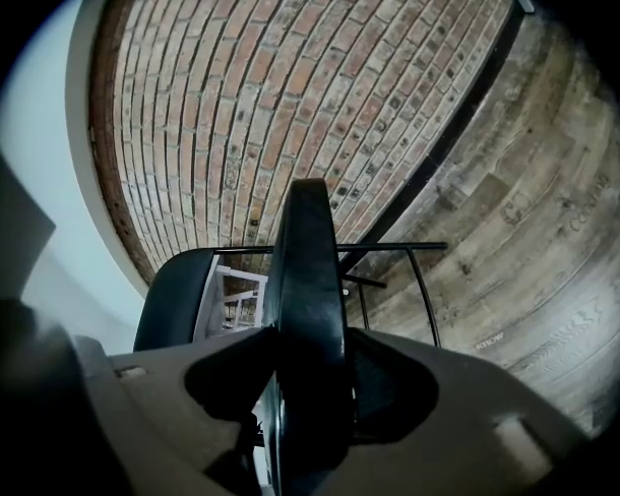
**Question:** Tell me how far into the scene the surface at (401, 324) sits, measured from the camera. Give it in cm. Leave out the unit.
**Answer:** 52

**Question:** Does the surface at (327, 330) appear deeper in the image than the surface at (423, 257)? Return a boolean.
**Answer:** false

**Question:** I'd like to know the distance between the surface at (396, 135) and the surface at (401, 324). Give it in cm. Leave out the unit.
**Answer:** 70

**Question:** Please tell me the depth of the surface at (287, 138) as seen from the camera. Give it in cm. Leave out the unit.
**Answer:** 43

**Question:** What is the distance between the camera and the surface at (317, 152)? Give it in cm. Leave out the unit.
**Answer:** 47

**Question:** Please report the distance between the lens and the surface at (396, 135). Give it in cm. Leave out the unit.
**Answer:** 43

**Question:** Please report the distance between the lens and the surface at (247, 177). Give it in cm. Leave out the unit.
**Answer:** 50

